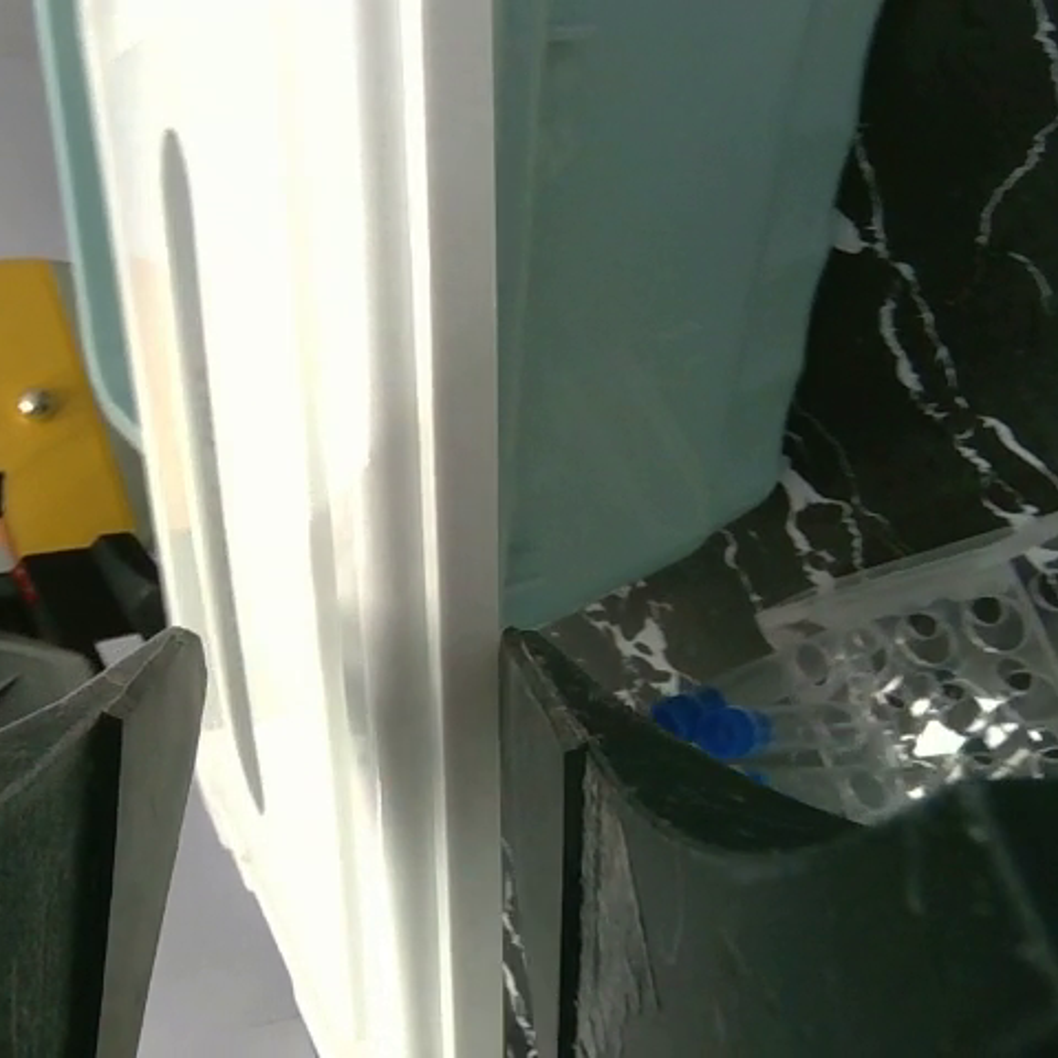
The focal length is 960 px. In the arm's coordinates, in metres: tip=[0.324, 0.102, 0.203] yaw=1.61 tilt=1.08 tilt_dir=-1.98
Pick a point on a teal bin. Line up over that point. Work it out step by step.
Teal bin: at (675, 100)
Spot straight below the gripper: (364, 644)
Offset right in the image ≈ -0.050 m, after correcting for the viewing angle (in raw pixels, the point is right of the landing spot)
Offset up in the image ≈ 0.074 m
Image right, in the arm's axes = (cos(yaw), sin(yaw)) = (cos(1.61), sin(1.61)) = (-0.039, 0.999)
Image up, in the arm's axes = (-sin(yaw), cos(yaw)) = (-0.999, -0.039)
Move = offset right · image right + offset up · image up = -0.050 · (-0.039, 0.999) + 0.074 · (-0.999, -0.039) = (-0.072, -0.053) m
New position = tip + move = (0.324, 0.102) + (-0.072, -0.053) = (0.252, 0.049) m
Length of the move = √((-0.072)² + (-0.053)²) = 0.089 m
Lined up to begin with (within 0.02 m)? 0.089 ≥ 0.02, so no
